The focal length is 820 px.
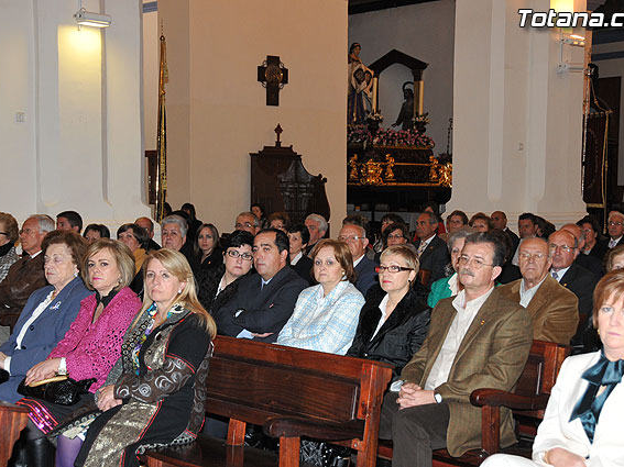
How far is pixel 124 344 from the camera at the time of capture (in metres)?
3.68

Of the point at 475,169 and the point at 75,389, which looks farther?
the point at 475,169

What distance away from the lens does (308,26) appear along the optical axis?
13.7 m

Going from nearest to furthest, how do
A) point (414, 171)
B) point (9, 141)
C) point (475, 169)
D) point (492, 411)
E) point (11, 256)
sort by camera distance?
point (492, 411)
point (11, 256)
point (9, 141)
point (475, 169)
point (414, 171)

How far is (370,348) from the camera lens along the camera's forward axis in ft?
13.2

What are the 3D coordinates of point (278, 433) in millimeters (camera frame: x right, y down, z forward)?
(-121, 735, 3009)

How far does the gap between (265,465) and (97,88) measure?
5.16 metres

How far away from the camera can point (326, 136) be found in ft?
46.0

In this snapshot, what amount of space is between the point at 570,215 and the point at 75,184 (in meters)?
5.49

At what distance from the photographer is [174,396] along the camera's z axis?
343cm

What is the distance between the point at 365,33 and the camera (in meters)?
21.4

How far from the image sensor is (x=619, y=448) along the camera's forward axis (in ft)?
8.86

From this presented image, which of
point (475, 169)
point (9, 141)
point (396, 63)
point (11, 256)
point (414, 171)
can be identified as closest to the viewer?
point (11, 256)

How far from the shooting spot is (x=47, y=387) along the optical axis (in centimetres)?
384

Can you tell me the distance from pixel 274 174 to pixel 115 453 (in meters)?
10.0

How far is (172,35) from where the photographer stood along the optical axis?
41.8 feet

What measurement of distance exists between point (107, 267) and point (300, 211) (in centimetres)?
915

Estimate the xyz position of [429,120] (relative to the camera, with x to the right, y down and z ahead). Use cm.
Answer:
(293, -282, 2036)

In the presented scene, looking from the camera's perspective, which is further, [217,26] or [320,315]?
[217,26]

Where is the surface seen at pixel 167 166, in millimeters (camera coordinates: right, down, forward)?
(-2234, -1040, 12738)

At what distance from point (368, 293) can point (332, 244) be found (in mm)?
344

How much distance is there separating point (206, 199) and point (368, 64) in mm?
9968

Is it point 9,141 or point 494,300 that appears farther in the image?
point 9,141
